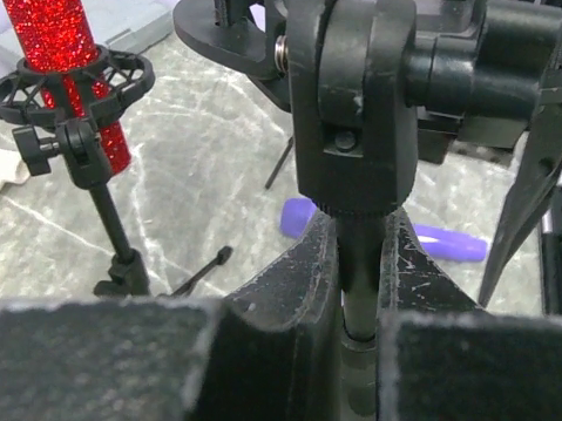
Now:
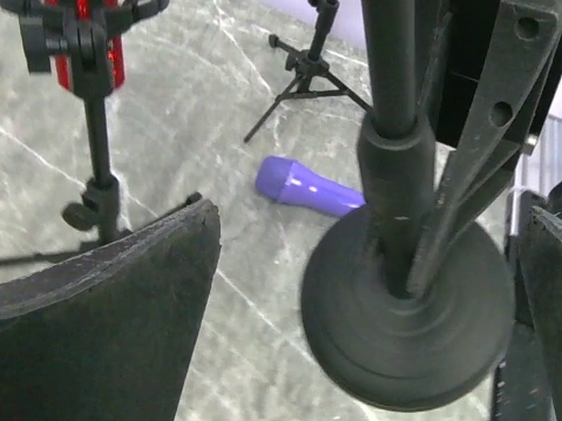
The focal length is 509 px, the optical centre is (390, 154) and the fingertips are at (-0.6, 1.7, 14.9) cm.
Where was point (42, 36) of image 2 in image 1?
[36, 142]
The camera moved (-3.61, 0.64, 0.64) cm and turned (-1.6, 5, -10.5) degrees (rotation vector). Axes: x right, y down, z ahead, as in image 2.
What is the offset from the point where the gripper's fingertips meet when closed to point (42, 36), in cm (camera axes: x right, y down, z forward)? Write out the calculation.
Match in image 1: (36, 142)
Lens distortion: small
Without the rotation = (36, 142) rotated by (1.6, -5, 10.5) degrees = (-25, 53)
Shift in x = -25 - 42 = -67 px
Pixels from centre = -25 - 390 = -415 px
Depth = (focal length * move right - pixels from centre * move ahead) / shift = (509 * (-3.61) - (-415) * 0.64) / (-67) = (-1837.49 - (-265.6)) / (-67) = -1571.89 / (-67) = 23.5 cm
Right of the camera ≈ -16.3 cm
Down from the camera ≈ -5.5 cm
Offset = (right, down, depth) - fingertips = (-16.3, -5.5, 23.5) - (-0.6, 1.7, 14.9) = (-15.7, -7.2, 8.6) cm
Between the fingers? no
